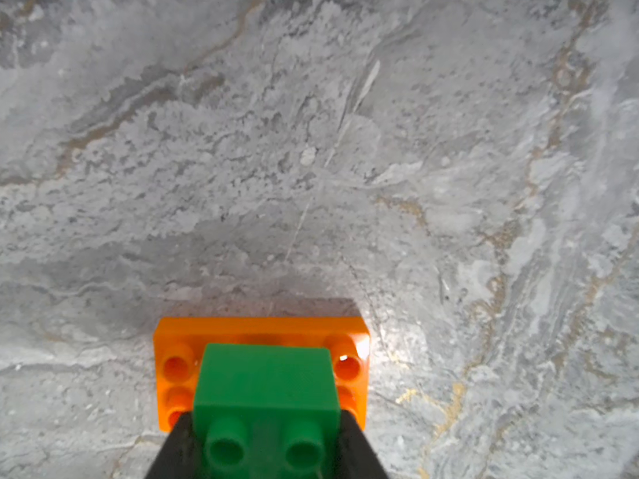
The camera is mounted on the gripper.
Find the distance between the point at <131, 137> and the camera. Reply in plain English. From where the picture was taken, the point at <131, 137> is about 10 cm away.
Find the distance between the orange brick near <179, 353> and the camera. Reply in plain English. From where the picture was taken, the orange brick near <179, 353> is about 11 cm away.
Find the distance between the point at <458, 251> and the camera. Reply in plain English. From where the picture was taken, the point at <458, 251> is about 13 cm away.
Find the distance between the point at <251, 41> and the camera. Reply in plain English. From where the picture was taken, the point at <251, 41> is about 10 cm away.
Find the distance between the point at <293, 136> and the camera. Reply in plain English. From where the picture was taken, the point at <293, 136> is about 11 cm away.
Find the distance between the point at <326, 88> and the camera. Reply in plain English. From where the picture was taken, the point at <326, 88> is about 11 cm away.
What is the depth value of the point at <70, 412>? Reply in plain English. Seen from the camera, the point at <70, 412> lies at a depth of 12 cm.
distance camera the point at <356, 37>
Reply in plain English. The depth of the point at <356, 37> is 11 cm.
